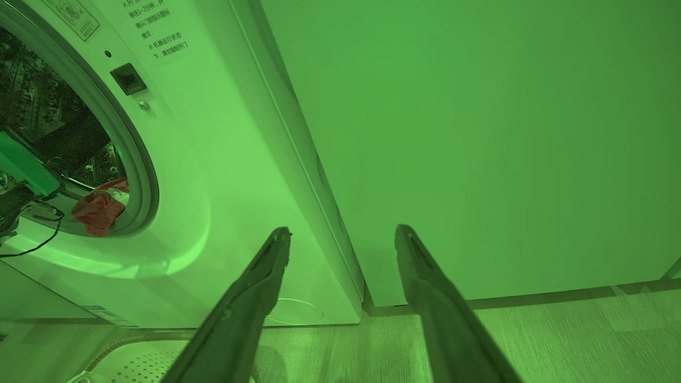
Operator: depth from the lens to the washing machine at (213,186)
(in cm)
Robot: 26.5 cm.
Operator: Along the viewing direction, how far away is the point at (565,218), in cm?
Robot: 27.4 cm.
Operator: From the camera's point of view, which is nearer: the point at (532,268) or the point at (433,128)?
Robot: The point at (433,128).
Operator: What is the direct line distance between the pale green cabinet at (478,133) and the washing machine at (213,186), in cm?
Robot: 25.3 cm.
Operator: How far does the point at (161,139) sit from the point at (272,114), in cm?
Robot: 12.0 cm.
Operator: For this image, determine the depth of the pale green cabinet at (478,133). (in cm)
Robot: 21.5 cm.
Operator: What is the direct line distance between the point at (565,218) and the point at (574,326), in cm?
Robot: 26.6 cm.
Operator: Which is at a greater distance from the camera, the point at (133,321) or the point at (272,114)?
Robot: The point at (133,321).
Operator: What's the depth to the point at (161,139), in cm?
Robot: 25.3 cm.
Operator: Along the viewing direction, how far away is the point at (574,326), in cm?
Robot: 40.5 cm.
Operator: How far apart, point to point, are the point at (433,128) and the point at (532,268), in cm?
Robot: 26.1 cm.
